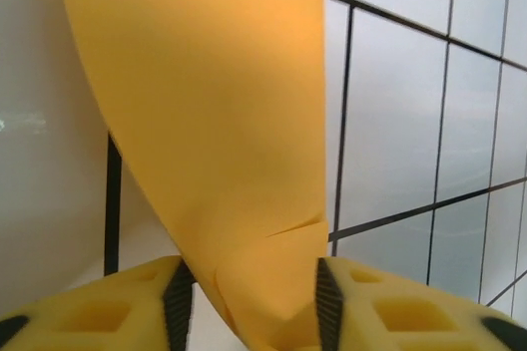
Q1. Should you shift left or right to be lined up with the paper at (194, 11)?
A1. left

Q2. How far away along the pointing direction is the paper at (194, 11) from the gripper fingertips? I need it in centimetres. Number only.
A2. 5

